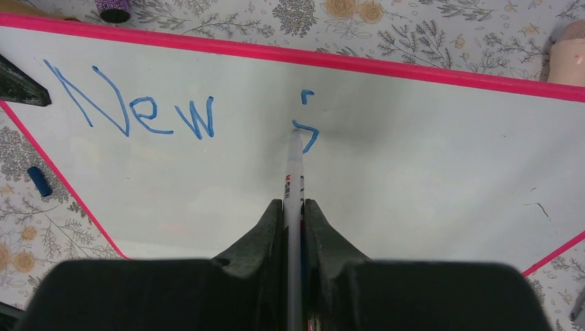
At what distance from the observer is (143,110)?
18.7 cm

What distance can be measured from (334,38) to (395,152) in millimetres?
261

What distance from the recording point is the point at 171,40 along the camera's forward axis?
15.2 cm

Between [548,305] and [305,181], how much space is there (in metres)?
0.380

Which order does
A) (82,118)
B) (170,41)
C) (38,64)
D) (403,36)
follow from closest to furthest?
(170,41) → (38,64) → (82,118) → (403,36)

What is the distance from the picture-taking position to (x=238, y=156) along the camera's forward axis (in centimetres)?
20.6

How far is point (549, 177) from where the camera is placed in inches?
7.08

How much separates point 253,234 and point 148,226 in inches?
9.65

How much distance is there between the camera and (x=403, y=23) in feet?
1.258

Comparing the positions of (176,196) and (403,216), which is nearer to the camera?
(403,216)

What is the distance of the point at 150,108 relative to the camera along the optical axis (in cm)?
18.5

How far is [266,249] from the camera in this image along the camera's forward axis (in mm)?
81

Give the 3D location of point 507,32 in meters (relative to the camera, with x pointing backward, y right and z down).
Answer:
(-0.376, 0.271, -0.175)

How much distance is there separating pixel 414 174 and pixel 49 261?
0.476m

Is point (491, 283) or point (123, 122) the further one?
point (123, 122)

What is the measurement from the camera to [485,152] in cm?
17.2

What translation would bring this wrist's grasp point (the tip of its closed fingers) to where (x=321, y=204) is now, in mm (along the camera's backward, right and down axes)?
(-82, 21, 9)

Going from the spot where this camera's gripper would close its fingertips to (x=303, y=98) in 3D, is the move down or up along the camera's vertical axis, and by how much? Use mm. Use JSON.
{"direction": "up", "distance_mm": 57}

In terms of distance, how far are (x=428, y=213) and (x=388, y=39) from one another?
0.261 metres

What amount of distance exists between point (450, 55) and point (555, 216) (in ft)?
0.826

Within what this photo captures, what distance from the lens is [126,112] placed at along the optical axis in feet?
0.625

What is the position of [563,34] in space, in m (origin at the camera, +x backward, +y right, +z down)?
(-0.350, 0.318, -0.160)

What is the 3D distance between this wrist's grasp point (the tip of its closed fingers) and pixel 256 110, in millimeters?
62

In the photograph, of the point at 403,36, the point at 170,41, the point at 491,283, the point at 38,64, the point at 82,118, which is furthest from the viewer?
the point at 403,36

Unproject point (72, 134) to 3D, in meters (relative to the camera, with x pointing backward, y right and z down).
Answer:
(-0.212, -0.160, -0.025)

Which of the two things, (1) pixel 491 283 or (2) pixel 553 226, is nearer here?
(1) pixel 491 283

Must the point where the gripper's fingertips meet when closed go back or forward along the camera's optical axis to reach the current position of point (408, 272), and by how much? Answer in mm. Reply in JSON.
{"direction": "back", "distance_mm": 119}
